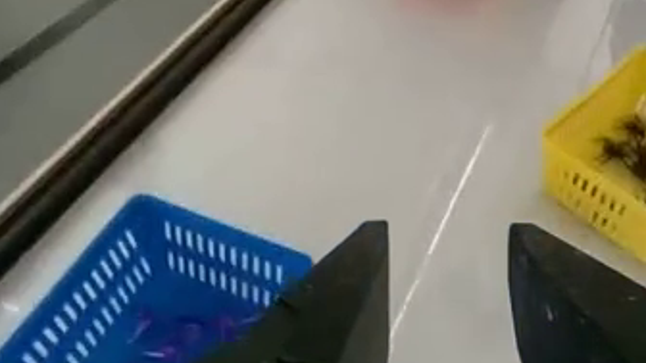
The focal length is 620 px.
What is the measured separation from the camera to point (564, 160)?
38.5 cm

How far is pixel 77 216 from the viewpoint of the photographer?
1.394 feet

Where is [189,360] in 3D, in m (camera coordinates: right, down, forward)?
(-0.071, 0.097, 0.356)

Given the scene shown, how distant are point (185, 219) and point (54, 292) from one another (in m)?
0.072

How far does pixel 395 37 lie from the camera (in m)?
0.542

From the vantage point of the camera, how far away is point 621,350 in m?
0.063

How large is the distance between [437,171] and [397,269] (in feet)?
0.287

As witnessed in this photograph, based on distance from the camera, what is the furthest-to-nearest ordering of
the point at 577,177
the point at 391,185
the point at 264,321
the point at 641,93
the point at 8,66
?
the point at 8,66
the point at 641,93
the point at 391,185
the point at 577,177
the point at 264,321

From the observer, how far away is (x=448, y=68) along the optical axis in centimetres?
51.6

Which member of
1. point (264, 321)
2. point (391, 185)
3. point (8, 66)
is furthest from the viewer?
point (8, 66)

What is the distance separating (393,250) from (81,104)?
4.976ft

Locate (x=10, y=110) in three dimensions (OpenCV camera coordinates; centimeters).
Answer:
(-81.0, -18.9, 171.5)

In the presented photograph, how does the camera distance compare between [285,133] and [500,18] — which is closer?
[285,133]

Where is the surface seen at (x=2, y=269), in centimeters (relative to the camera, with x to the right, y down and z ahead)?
(-18.9, 5.2, 39.8)

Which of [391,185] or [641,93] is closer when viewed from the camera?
[391,185]

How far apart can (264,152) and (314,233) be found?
79 millimetres

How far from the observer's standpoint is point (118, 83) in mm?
1786

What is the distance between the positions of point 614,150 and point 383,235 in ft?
1.349

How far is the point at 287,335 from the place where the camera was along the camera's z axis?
0.223ft

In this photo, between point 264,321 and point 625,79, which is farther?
point 625,79

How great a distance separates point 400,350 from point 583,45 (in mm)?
339

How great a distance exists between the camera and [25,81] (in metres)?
1.790

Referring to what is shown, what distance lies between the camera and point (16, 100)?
5.719 feet
